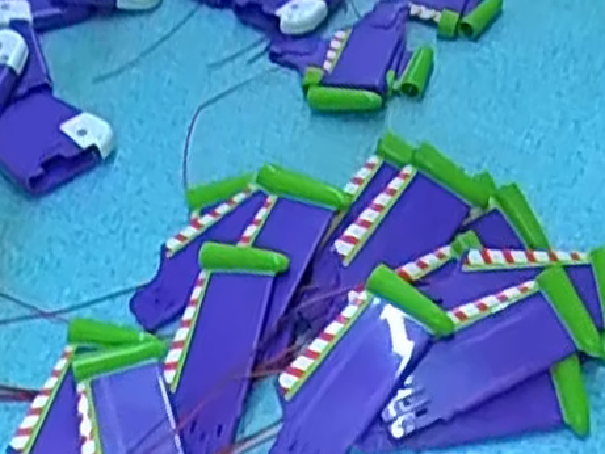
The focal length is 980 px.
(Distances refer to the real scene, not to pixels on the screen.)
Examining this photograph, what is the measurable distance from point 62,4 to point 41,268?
19.2 cm

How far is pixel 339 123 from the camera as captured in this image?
0.50 m

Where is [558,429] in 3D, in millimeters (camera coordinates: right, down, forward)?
(99, 78, 376)

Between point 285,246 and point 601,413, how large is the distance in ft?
0.47

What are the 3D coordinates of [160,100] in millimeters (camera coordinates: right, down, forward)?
(-75, -67, 528)

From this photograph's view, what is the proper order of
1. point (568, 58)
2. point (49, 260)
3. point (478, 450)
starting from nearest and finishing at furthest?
point (478, 450)
point (49, 260)
point (568, 58)

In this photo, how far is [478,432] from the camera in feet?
1.23

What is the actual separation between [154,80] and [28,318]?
0.541ft

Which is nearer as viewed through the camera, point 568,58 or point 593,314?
point 593,314

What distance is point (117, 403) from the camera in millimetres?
390

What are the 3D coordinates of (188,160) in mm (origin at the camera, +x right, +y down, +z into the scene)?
(-57, -33, 495)

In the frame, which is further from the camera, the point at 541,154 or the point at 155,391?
the point at 541,154

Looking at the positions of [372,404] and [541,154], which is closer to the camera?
[372,404]

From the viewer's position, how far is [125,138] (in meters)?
0.51

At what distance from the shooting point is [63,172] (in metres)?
0.48

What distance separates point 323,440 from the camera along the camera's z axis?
37.2 centimetres

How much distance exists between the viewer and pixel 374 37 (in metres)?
0.53

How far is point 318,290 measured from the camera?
406 mm

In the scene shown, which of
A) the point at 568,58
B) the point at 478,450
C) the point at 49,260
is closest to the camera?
the point at 478,450

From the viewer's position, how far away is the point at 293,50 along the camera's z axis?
0.54 metres

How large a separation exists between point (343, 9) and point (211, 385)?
0.852ft

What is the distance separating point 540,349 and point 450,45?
0.23m

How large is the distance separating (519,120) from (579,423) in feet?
0.59
